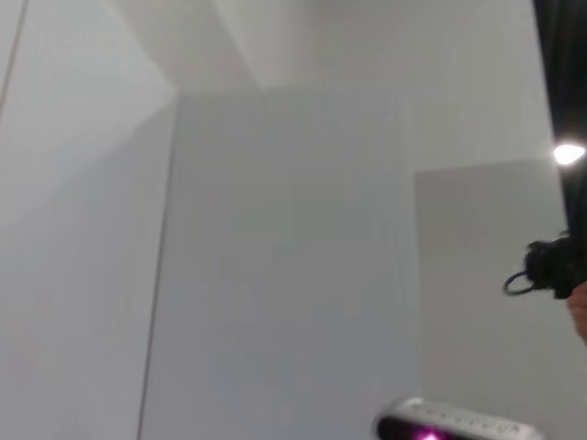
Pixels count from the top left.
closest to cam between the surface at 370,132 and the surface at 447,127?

surface at 370,132

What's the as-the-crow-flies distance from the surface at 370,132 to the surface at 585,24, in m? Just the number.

2.90

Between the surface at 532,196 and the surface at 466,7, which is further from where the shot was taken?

surface at 466,7

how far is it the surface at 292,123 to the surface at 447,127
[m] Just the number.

1.09

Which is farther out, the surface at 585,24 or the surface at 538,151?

surface at 585,24

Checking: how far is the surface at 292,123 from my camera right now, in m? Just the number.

1.10

